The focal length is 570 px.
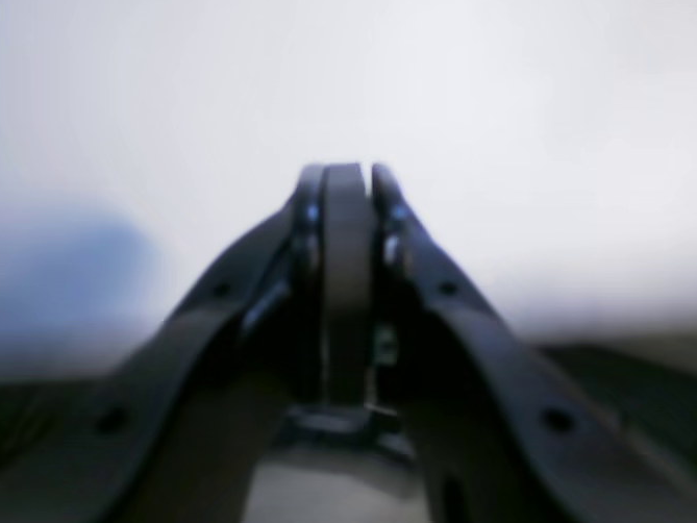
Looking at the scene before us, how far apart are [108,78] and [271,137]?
6.0 cm

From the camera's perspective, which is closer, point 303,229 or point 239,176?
point 303,229

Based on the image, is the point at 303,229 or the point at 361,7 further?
the point at 361,7

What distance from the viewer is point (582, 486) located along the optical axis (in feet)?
0.182

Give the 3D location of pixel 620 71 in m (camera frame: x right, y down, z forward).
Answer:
(0.089, -0.062, 0.183)

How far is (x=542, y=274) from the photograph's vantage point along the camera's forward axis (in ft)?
0.605

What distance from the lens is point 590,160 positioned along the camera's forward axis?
0.184 meters

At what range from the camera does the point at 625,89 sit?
0.600 ft

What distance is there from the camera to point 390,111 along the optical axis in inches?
7.32

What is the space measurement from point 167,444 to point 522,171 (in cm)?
15.2

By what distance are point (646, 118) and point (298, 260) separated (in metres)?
0.145

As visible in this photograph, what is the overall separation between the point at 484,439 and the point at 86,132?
0.174 metres

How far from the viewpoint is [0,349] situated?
0.194m

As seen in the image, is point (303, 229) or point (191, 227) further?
point (191, 227)

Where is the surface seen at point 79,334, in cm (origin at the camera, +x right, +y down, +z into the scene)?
(-9.1, 2.5, 19.2)

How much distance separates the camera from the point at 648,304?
0.606ft

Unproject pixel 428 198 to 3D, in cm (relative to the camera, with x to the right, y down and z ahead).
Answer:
(2.6, -2.1, 18.6)

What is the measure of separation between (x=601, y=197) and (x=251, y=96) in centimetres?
12.0

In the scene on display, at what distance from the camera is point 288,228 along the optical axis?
0.098 m

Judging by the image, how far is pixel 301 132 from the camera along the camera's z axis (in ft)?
0.614

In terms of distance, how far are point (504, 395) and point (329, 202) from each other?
2.10 inches
